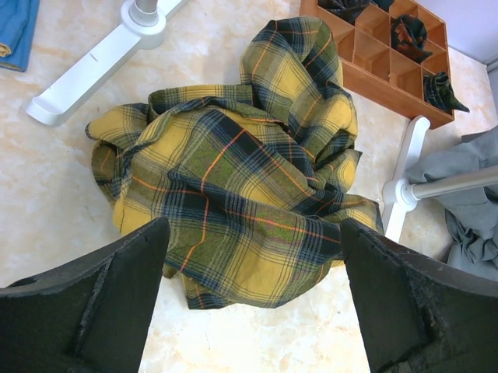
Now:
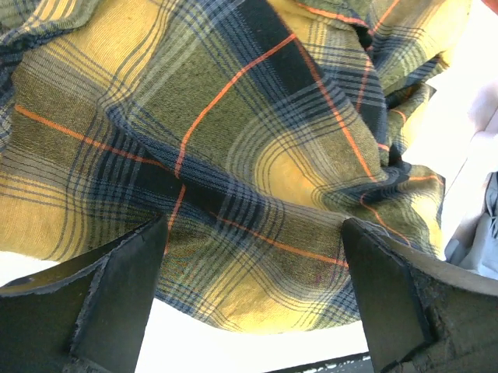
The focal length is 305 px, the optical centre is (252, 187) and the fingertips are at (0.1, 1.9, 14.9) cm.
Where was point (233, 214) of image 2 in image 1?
[231, 206]
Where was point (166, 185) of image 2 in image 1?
[198, 203]
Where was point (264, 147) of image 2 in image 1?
[243, 185]
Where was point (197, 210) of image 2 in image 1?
[216, 215]
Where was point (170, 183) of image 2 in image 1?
[200, 201]
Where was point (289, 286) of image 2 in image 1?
[269, 244]
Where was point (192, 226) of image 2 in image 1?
[215, 229]
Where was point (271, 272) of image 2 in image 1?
[258, 240]
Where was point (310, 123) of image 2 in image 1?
[263, 167]
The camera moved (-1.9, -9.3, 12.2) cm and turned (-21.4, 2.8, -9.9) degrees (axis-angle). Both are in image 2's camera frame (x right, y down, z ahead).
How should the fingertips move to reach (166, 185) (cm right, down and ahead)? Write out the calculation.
Match in image 1: (198, 203)
Lens distortion: small
Corrected for the turn = (198, 203) rotated by (21.4, -2.8, 9.9) degrees = (187, 74)
Shift in y = 74 - 185 = -111 px
Pixels from centre = 74 - 187 = -113 px
Depth = (focal length * move down - pixels from centre * move ahead) / shift = (305 * (-9.3) - (-113) * 12.2) / (-111) = (-2836.5 - (-1378.6)) / (-111) = -1457.9 / (-111) = 13.1 cm
Right of the camera = (x - centre x) * depth / focal length = (166 - 252) * 13.1 / 305 = -3.7 cm
Down from the camera = (y - centre y) * depth / focal length = (185 - 187) * 13.1 / 305 = -0.1 cm
From the fingertips = (right, down, depth) - fingertips = (-3.7, -0.1, 13.1) - (0.1, 1.9, 14.9) = (-3.8, -2.0, -1.8) cm
Between the fingers? no
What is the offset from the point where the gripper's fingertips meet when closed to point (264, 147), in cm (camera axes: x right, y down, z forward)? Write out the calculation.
Match in image 1: (243, 185)
Lens distortion: small
Corrected for the turn = (243, 185) rotated by (21.4, -2.8, 9.9) degrees = (238, 62)
Shift in y = 62 - 147 = -85 px
Pixels from centre = 62 - 187 = -125 px
Depth = (focal length * move down - pixels from centre * move ahead) / shift = (305 * (-9.3) - (-125) * 12.2) / (-85) = (-2836.5 - (-1525)) / (-85) = -1311.5 / (-85) = 15.4 cm
Right of the camera = (x - centre x) * depth / focal length = (264 - 252) * 15.4 / 305 = 0.6 cm
Down from the camera = (y - centre y) * depth / focal length = (147 - 187) * 15.4 / 305 = -2.0 cm
From the fingertips = (right, down, depth) - fingertips = (0.6, -2.0, 15.4) - (0.1, 1.9, 14.9) = (0.5, -3.9, 0.5) cm
Between the fingers? no
